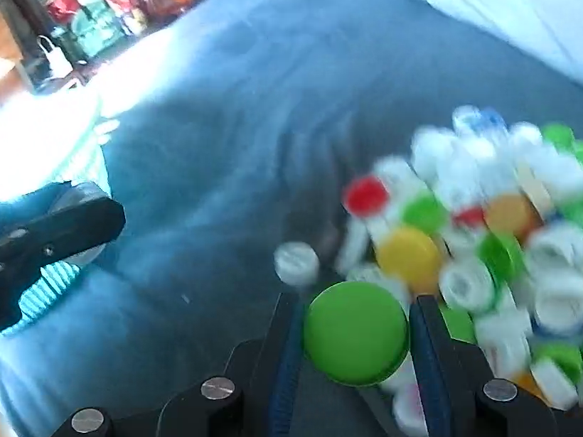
> Going sideways from the right border of the picture to the green cap seen at 357,338, would the path cross the frosted white cap seen at 463,280's horizontal position?
yes
> With the origin at the frosted white cap seen at 463,280 and x increasing to the right in the image, is the green cap seen at 357,338's x coordinate positive or negative?
negative
> If this scene were split into depth-ordered layers for compositing, would the layer for the frosted white cap seen at 463,280 sit above the layer for the green cap seen at 357,338?
no
> For the frosted white cap seen at 463,280 and the green cap seen at 357,338 to be equally far from the camera by moving only the green cap seen at 357,338, should the green cap seen at 357,338 go toward the camera or away from the camera?
away from the camera
